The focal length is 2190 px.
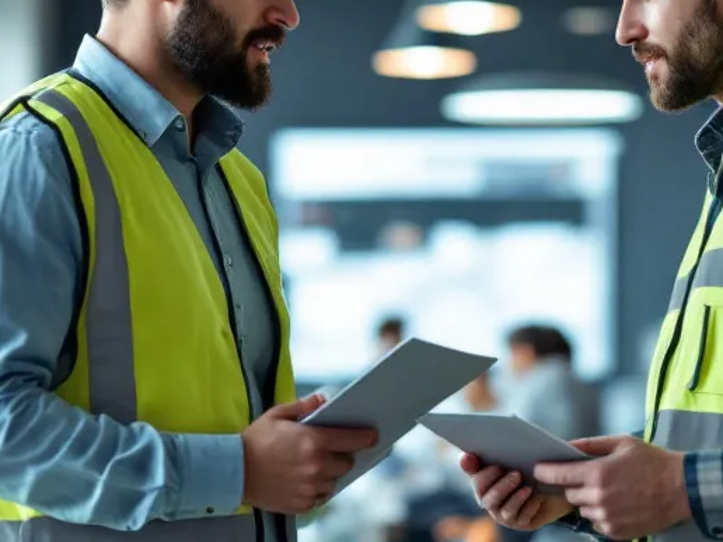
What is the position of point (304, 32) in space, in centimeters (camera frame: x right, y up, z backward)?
(-36, 150, -1374)

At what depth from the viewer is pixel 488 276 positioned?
13505 mm

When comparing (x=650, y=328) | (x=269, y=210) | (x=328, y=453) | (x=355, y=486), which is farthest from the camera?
(x=650, y=328)

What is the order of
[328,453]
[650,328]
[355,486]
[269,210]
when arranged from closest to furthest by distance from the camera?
[328,453] → [269,210] → [355,486] → [650,328]

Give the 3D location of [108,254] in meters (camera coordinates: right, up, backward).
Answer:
(-0.27, 0.02, -2.36)

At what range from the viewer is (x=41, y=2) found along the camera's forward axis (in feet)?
43.7

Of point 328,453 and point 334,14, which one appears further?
point 334,14

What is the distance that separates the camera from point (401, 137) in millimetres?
13626

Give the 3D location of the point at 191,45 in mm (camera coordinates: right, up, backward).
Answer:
(-205, 272, -2637)

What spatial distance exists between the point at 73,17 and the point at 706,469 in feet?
39.5

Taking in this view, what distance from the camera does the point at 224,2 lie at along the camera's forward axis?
2.66 m

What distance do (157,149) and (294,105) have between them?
440 inches

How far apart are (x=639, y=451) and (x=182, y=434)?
1.56 ft

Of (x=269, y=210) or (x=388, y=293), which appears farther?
(x=388, y=293)

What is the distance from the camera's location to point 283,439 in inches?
88.1

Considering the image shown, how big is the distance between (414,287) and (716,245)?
1108 centimetres

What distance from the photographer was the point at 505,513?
2488 millimetres

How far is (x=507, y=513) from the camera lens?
2.49 m

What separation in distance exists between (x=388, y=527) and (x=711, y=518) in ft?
20.9

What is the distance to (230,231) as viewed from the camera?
2683 mm

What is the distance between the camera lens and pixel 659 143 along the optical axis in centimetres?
1362

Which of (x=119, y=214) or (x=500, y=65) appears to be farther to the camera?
(x=500, y=65)

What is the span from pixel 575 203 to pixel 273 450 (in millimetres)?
11451
